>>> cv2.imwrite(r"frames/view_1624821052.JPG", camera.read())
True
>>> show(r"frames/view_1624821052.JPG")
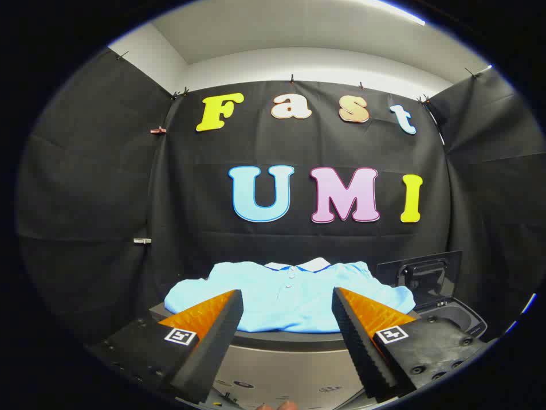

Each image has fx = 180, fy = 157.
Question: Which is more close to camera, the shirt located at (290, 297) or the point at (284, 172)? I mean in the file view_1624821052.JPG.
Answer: the shirt located at (290, 297)

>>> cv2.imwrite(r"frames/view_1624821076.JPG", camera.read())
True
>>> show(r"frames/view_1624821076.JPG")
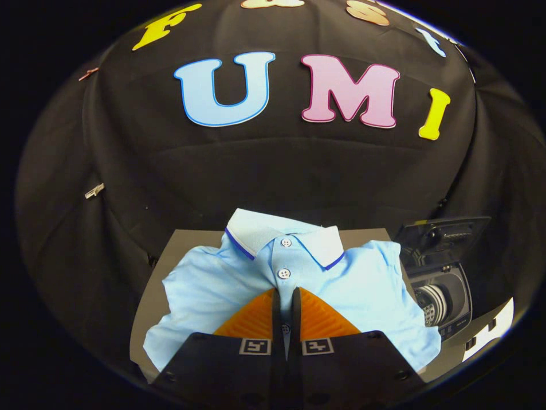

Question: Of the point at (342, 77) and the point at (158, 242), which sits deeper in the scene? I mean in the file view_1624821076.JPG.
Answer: the point at (158, 242)

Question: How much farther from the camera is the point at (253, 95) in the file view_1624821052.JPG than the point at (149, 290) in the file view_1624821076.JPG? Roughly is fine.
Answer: 66 cm

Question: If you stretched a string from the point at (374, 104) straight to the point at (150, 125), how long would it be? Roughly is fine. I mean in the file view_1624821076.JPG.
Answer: 79 cm

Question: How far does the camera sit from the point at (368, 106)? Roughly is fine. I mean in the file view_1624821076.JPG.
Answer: 48 cm

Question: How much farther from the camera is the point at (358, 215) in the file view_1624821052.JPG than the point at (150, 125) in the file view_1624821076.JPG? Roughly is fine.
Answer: 35 cm

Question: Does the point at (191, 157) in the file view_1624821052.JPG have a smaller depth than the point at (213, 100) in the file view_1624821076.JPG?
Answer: no

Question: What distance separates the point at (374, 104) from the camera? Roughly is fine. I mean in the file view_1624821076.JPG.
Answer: 46 cm

